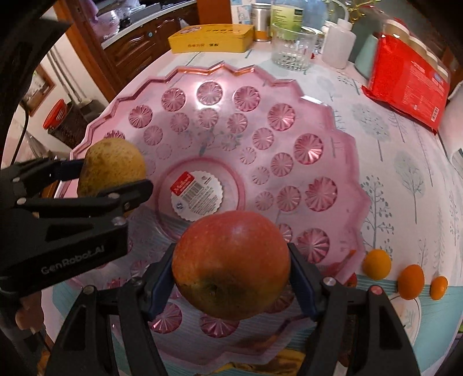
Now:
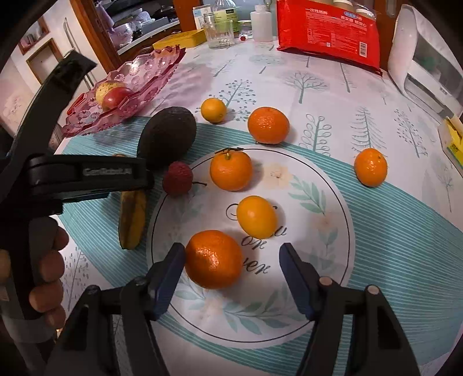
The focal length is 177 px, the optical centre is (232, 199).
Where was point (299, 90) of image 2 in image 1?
[413, 198]
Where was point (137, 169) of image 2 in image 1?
moved
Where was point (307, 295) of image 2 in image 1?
on the gripper
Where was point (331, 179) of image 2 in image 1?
[420, 301]
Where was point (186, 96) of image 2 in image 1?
hidden
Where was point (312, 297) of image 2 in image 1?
on the gripper
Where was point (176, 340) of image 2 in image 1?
out of view
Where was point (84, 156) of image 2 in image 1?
moved
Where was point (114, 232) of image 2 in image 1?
out of view
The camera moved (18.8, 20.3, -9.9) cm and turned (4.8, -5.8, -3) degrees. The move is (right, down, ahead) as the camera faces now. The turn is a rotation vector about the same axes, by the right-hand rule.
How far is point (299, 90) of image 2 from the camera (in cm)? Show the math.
Same point in image 1: (413, 198)
Lens distortion: too large to triangulate
Depth: about 23.3 cm
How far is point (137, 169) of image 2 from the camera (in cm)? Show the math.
Same point in image 1: it moved, so can't triangulate
Depth: about 10.8 cm
